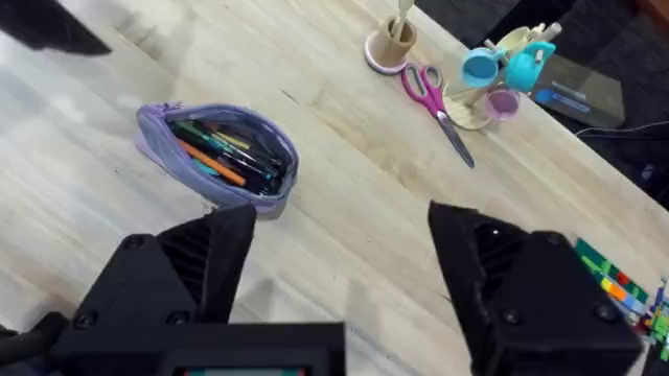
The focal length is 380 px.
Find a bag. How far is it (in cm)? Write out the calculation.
Location: (221, 157)
Edges: (138, 109), (292, 187)
Apparent size = √((292 - 138)² + (187 - 109)²) = 173 px
Actual size ≈ 21.0 cm
Depth = focal length × actual size / apparent size = 380 × 21.0 / 173 = 46.1 cm
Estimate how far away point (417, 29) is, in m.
0.700
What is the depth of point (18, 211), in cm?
46.2
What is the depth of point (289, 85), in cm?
60.1
